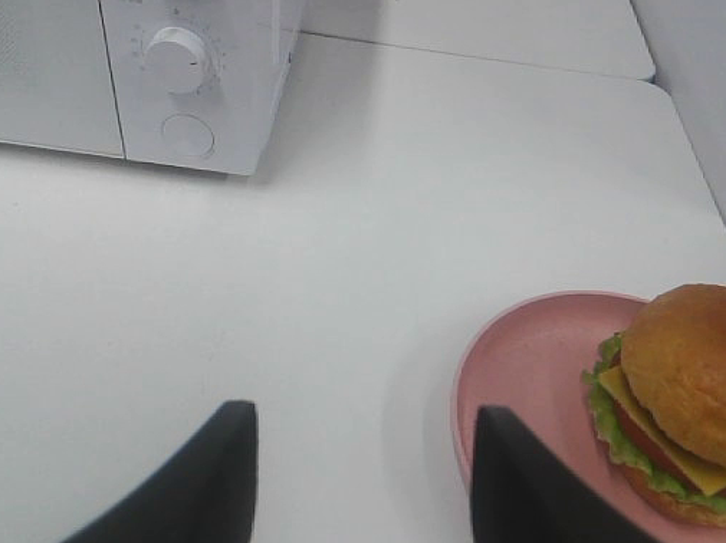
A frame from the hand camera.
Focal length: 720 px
Query: What distance separates the spot at pixel (x=62, y=62) from the camera (mm)? Just the number.
Result: 458
Query: What distance separates the spot at pixel (x=597, y=295) from the camera (mm)? Just the number.
Result: 441
Query: What distance separates the spot at pixel (x=662, y=9) from the camera (mm)? Just the number.
Result: 714
Query: What distance separates the spot at pixel (x=536, y=464) from the camera (mm)? Just the number.
Result: 96
Query: What distance separates the spot at pixel (x=457, y=469) from the camera (mm)? Just the number.
Result: 387
Query: What distance separates the spot at pixel (x=640, y=408) from the camera (mm)? Just the number.
Result: 360
Query: How far away from the viewer does the spot at pixel (x=26, y=63) sit (mm)? Just the number.
Result: 460
Query: Any idea how far the spot at pixel (x=457, y=469) is from the spot at pixel (x=26, y=63) (mm)? Just the number.
Result: 362
